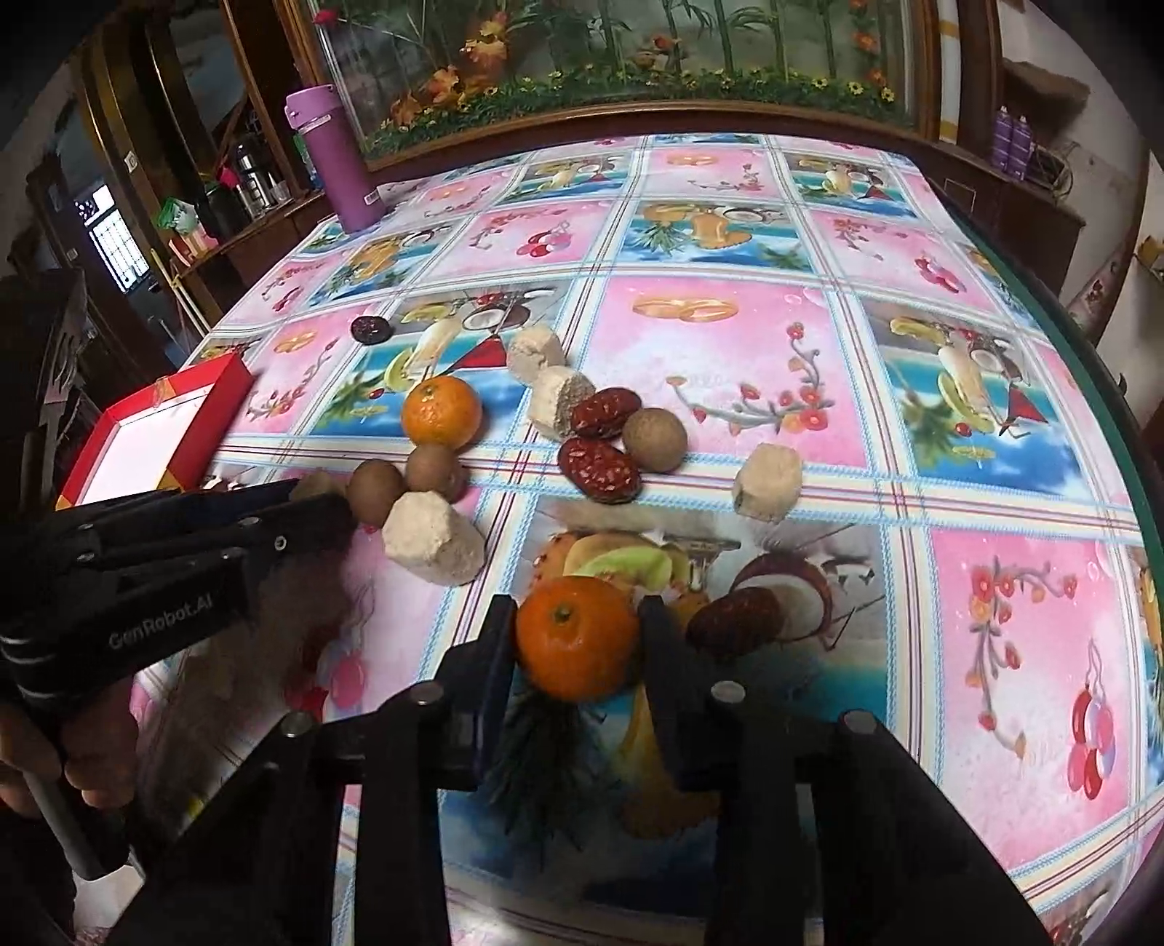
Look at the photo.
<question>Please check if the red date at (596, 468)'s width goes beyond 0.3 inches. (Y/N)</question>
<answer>Y</answer>
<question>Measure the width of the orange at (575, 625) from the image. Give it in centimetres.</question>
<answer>3.0 centimetres</answer>
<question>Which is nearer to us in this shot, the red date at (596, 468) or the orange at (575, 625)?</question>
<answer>The orange</answer>
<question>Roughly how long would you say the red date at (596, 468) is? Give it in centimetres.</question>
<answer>3.0 centimetres</answer>
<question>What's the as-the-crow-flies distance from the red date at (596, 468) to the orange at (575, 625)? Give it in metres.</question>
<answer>0.061 metres</answer>
